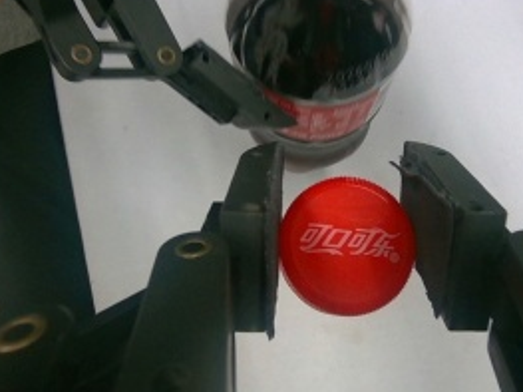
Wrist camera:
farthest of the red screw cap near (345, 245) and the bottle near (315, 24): the bottle
